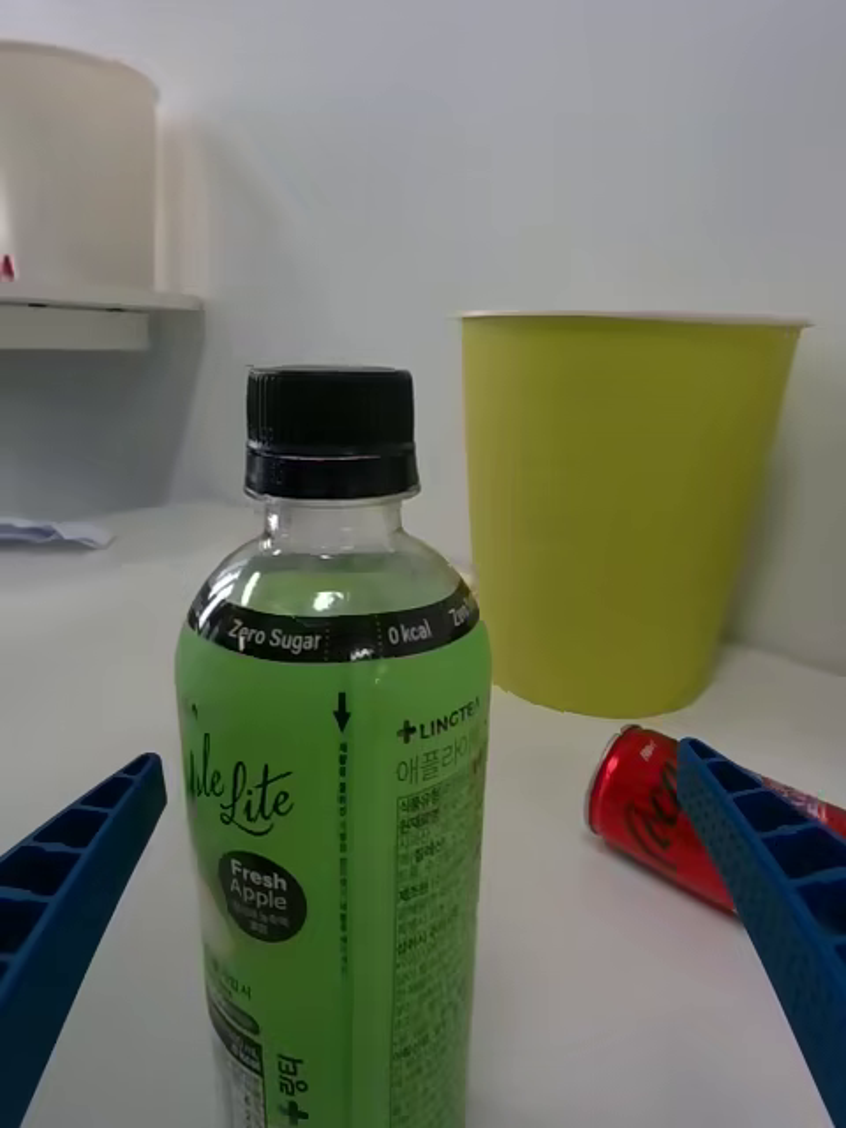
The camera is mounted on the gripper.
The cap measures 29 mm across.
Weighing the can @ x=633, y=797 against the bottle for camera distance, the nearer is the bottle.
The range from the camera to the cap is 116 mm.
